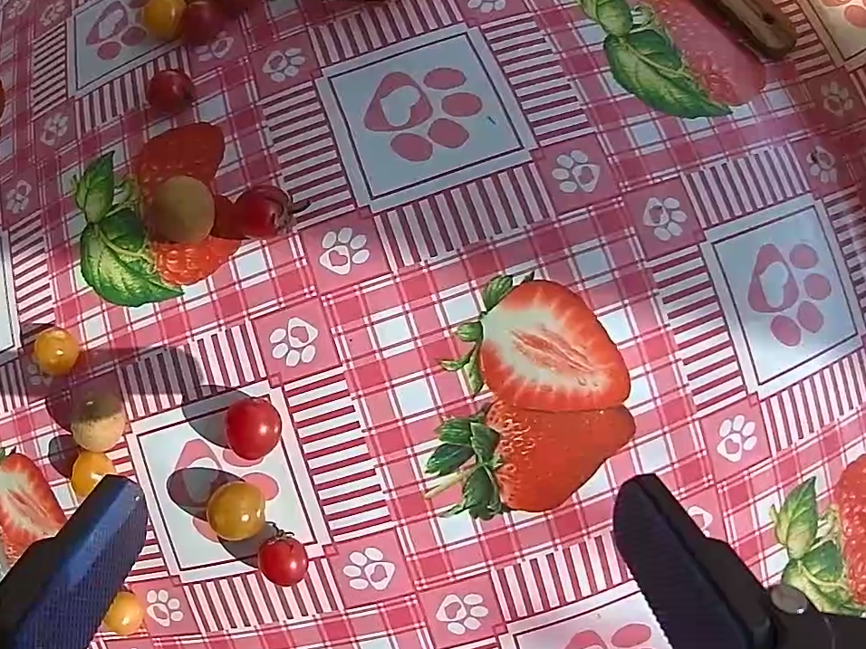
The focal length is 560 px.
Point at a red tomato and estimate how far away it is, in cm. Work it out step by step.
Pixel: (253, 421)
Edge pixels: (253, 398), (253, 459)
Span in pixels = 459 - 398 = 61 px
True span ~ 2.3 cm
Distance from the camera = focal length * true span / span in pixels = 560 * 2.3 / 61 = 21.1 cm
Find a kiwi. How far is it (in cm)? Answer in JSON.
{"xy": [182, 208], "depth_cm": 21.1}
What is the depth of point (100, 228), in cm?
24.0
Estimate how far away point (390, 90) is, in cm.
22.7
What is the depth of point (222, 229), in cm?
23.1
